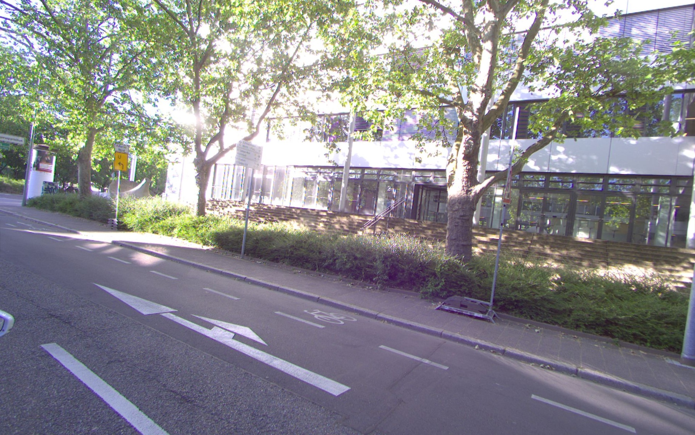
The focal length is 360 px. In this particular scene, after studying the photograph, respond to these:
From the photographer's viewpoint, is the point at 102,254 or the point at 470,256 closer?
the point at 470,256

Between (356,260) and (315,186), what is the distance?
2236cm

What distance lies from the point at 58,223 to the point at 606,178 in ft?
82.7

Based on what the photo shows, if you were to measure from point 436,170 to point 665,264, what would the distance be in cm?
1204

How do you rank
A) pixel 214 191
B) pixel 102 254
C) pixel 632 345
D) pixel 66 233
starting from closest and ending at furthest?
pixel 632 345 → pixel 102 254 → pixel 66 233 → pixel 214 191

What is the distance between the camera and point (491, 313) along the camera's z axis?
7.18 m

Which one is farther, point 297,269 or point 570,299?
point 297,269

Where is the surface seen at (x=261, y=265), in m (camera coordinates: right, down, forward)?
(-2.59, 1.09, 10.56)

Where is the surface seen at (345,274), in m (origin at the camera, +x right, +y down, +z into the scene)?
(-0.08, 1.22, 9.55)

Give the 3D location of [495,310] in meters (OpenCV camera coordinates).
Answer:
(3.11, 1.70, 7.58)

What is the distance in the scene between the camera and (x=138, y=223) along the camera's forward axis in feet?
48.0

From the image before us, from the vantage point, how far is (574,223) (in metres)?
18.0

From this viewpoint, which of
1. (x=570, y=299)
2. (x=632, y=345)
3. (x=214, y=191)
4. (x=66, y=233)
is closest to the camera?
(x=632, y=345)

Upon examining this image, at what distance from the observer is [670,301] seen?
23.7 ft

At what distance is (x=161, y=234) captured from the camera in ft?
46.0

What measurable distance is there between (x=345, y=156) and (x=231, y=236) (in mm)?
10096

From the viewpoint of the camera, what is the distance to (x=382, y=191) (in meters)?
24.6

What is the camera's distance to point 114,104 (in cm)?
1716

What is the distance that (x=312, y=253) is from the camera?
10.4 m

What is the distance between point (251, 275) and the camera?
354 inches

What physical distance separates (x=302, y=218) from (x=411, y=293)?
12.8 meters

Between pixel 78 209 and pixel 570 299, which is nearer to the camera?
pixel 570 299

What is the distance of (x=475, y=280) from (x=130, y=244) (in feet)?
35.3
